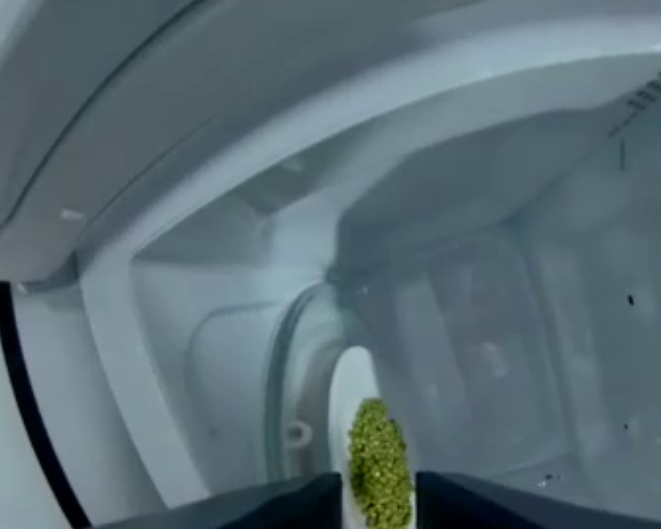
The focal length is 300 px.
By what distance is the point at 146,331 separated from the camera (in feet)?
0.293

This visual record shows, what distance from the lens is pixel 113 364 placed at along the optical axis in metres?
0.089

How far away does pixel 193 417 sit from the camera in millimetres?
90

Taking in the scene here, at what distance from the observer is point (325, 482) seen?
0.083 metres

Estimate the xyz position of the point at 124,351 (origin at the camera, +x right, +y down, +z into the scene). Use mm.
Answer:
(-69, 25, 88)

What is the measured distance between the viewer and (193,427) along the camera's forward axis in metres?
0.088

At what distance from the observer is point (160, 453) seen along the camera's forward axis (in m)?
0.083

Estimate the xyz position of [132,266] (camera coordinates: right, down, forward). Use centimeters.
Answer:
(-6.5, -0.2, 9.2)

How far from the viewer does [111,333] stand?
8.9 cm

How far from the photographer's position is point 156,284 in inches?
3.89

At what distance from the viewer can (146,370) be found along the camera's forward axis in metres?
0.086
